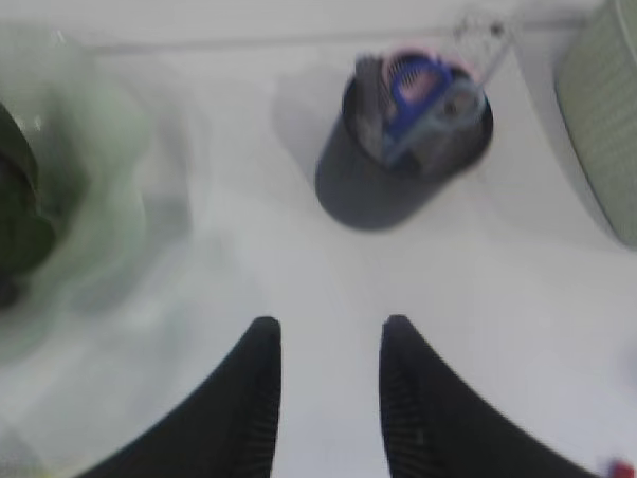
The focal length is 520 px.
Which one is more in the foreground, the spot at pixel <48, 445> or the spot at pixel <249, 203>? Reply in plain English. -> The spot at pixel <48, 445>, it seems.
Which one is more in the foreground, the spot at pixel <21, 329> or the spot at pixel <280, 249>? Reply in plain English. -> The spot at pixel <21, 329>, it seems.
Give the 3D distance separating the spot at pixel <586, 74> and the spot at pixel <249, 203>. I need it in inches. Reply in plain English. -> Around 10.1 in.
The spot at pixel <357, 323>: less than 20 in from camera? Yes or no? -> Yes.
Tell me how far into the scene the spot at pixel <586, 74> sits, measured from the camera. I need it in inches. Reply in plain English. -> Depth: 14.5 in.
